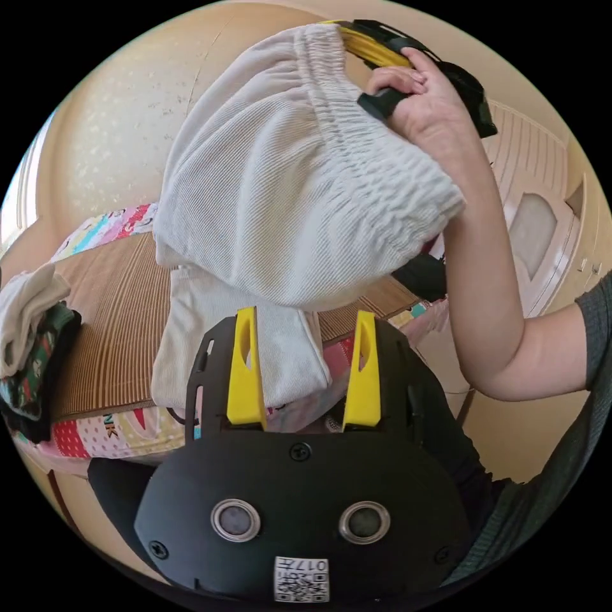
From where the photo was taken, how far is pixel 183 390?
0.32m

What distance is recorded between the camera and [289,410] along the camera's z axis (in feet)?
1.31

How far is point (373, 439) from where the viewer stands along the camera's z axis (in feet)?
0.16

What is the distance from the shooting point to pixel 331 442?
0.05 m

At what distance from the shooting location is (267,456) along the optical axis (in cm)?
4.4

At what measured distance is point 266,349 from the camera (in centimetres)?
41.9

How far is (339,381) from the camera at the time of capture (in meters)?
0.50

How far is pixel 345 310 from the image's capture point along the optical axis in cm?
65.3
